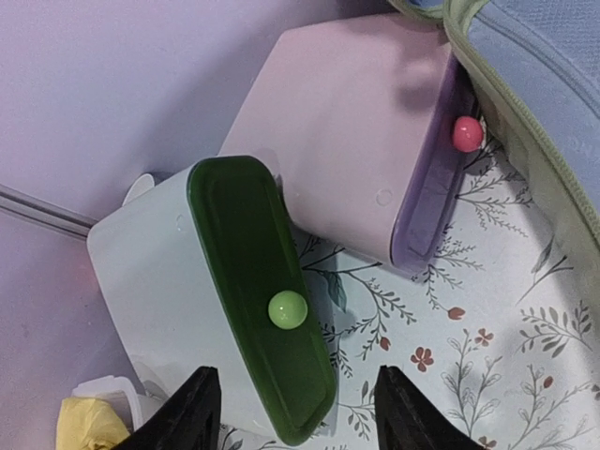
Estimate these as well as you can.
Operator: Say how the jaws should travel, in their own frame, to arrive at the yellow cloth at 98,417. Roughly is fine.
Robot: 0.19 m to the left, 0.18 m down, 0.06 m forward
Operator: Quick check: fingertips to the small green knob at 288,308, along the approach axis, how far? Roughly is fine.
Robot: ~0.08 m
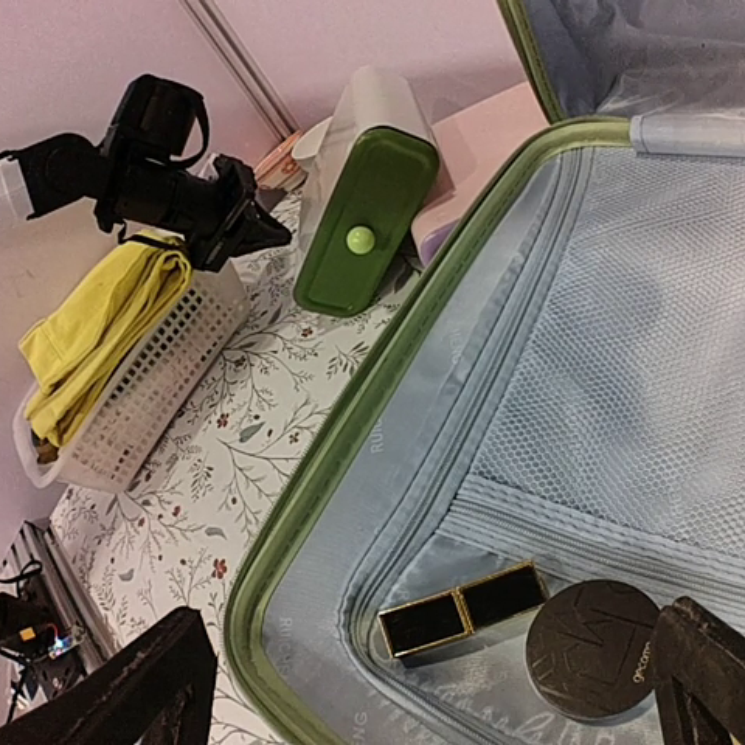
Operator: Say how the jaws should travel, in their own frame, to arrive at the small green knob at 359,236. Roughly is fine.
Robot: 0.06 m to the left, 0.00 m up, 0.38 m forward
